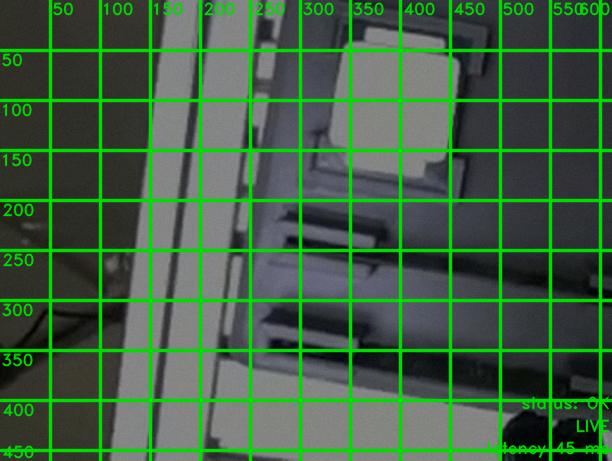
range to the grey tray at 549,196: 32.8 centimeters
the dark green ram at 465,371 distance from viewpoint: 33.2 centimeters
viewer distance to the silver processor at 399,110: 32.3 centimeters
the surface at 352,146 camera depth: 32.7 centimeters
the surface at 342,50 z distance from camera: 32.7 centimeters
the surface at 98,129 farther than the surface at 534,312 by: 93.0 centimeters
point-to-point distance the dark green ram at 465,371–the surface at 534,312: 3.3 centimeters
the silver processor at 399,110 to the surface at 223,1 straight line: 8.4 centimeters
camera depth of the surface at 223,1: 35.8 centimeters
